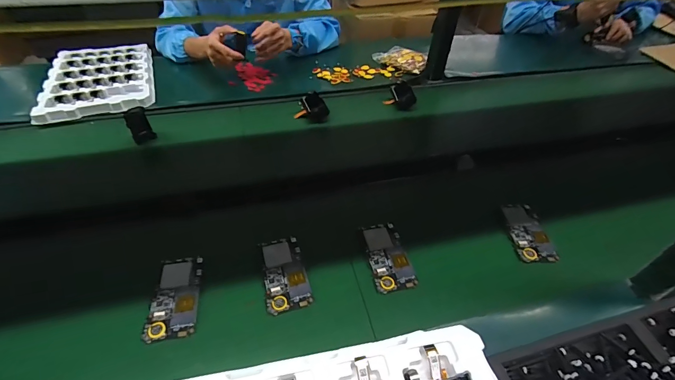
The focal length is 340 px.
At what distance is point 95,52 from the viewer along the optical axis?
1.040 meters

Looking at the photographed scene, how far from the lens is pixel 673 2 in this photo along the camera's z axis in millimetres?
1361

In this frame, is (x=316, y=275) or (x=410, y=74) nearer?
(x=316, y=275)

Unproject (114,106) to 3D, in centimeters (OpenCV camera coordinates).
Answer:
(-52.1, -19.5, 80.0)

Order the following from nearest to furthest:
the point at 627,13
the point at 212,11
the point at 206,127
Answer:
the point at 206,127 < the point at 212,11 < the point at 627,13

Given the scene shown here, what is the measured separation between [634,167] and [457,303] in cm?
63.2

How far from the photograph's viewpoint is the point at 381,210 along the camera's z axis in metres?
0.620

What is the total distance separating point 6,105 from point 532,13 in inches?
72.67

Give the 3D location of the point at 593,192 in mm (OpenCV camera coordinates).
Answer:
(699, 7, 936)

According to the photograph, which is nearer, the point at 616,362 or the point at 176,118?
the point at 616,362

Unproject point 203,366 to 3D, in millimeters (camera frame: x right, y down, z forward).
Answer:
(-169, 222, 432)

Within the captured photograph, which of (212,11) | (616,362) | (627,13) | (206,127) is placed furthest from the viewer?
(627,13)

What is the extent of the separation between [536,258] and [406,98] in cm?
48.8

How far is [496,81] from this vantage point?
3.365 feet

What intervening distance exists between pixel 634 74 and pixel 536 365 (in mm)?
1223

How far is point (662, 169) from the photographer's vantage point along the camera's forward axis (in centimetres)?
73.2

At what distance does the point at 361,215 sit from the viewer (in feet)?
2.006

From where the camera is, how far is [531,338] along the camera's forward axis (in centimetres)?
45.2

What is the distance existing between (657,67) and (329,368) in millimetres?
1395

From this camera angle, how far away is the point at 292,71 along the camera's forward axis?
100.4 centimetres

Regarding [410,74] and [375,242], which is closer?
[375,242]

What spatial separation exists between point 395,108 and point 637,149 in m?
0.546

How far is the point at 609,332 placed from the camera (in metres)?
0.445
